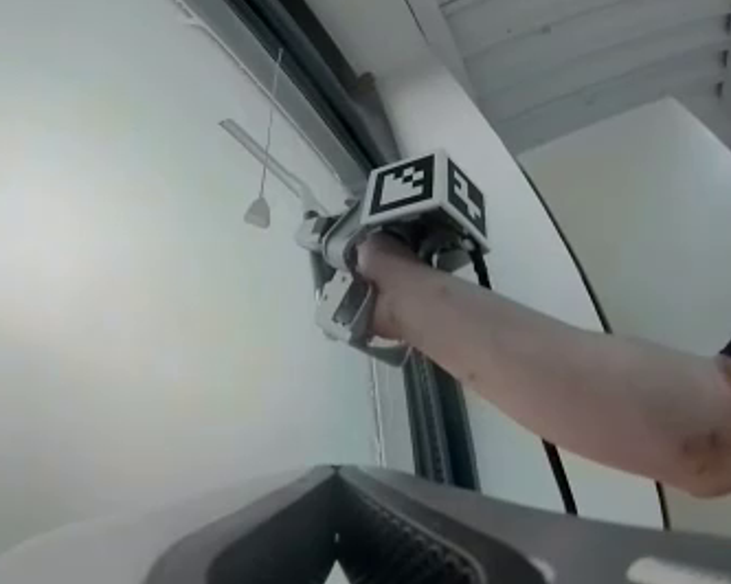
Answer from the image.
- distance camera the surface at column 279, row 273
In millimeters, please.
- The camera is 371 mm from the surface at column 279, row 273.
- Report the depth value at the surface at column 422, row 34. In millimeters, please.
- The camera is 1100 mm from the surface at column 422, row 34.
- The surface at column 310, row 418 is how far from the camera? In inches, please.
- I'd estimate 12.7 in.
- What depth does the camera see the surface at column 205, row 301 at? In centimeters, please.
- Somewhere near 25.4 cm.
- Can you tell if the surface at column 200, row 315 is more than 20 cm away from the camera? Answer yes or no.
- yes
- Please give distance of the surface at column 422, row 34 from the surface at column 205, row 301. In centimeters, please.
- Looks like 135.3 cm.
